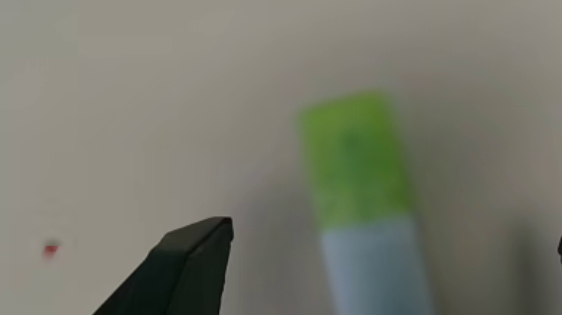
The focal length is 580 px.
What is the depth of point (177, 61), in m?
0.18
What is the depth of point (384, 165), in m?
0.15
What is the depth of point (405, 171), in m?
0.16
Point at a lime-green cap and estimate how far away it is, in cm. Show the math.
Position in the image: (349, 134)
Opposite edges: (339, 99), (368, 221)
Span in the image = sqrt((368 - 339)^2 + (221 - 99)^2) = 125 px
Actual span ≈ 3.4 cm
Depth = focal length * actual span / span in the image = 580 * 3.4 / 125 = 15.8 cm
